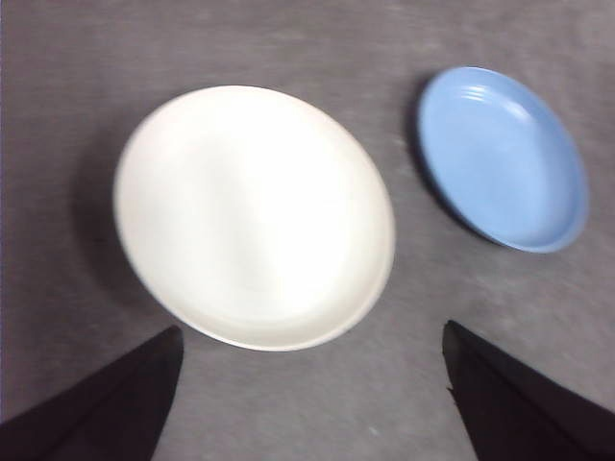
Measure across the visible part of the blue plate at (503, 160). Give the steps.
True span: about 20.8 cm
Opposite edges: (441, 74), (563, 246)
Apparent span = sqrt((563 - 441)^2 + (246 - 74)^2) = 211 px
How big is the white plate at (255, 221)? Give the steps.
True span: about 20.8 cm
Opposite edges: (115, 218), (393, 218)
Apparent span = 393 - 115 = 278 px
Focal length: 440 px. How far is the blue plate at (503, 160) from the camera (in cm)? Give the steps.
Depth = focal length * true span / apparent span = 440 * 20.8 / 211 = 43.4 cm
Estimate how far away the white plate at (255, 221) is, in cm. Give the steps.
Depth = focal length * true span / apparent span = 440 * 20.8 / 278 = 32.9 cm
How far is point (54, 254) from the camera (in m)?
0.277
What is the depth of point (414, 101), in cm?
44.4
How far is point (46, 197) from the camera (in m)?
0.287
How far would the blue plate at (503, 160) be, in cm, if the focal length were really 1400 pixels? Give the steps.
Depth = focal length * true span / apparent span = 1400 * 20.8 / 211 = 138.0 cm
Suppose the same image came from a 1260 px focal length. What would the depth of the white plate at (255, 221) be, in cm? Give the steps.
Depth = focal length * true span / apparent span = 1260 * 20.8 / 278 = 94.3 cm
